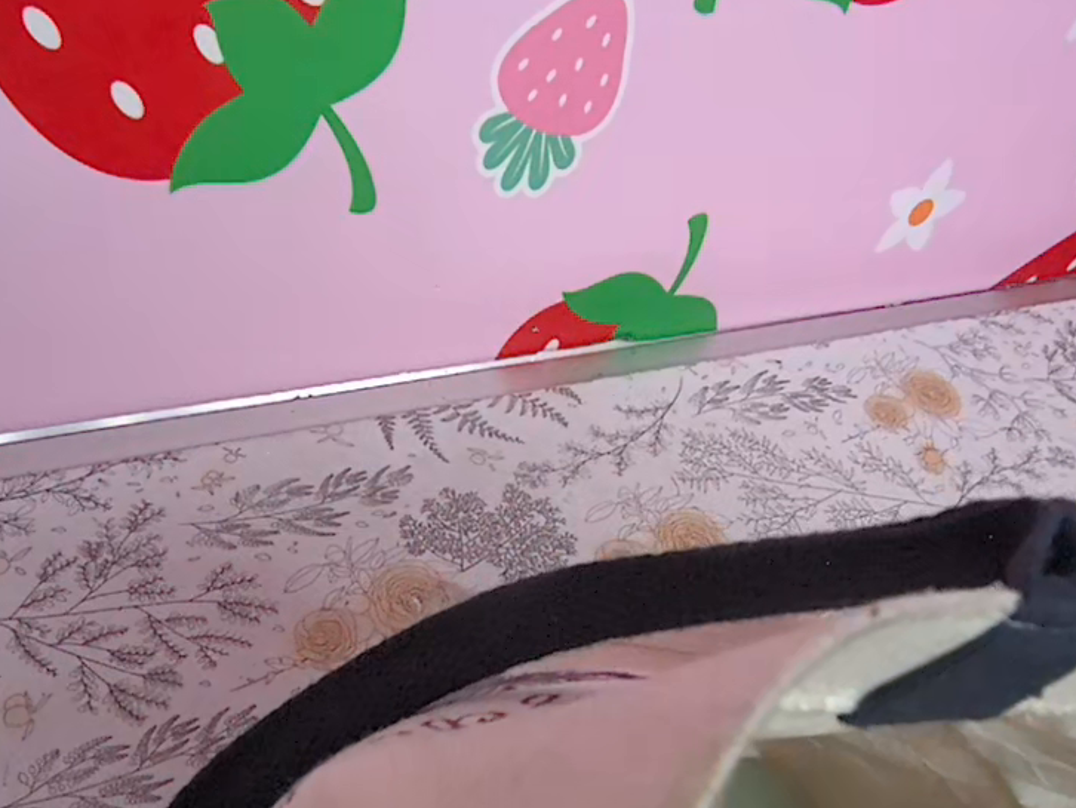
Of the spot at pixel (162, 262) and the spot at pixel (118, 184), the spot at pixel (118, 184) is higher.
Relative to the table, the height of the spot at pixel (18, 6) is 17.6 centimetres.
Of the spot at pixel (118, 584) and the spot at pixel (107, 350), the spot at pixel (107, 350) is higher.
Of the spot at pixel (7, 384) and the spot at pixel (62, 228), the spot at pixel (7, 384) is lower.
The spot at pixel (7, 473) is 0.0 centimetres above the table.
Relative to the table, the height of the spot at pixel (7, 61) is 15.9 centimetres.
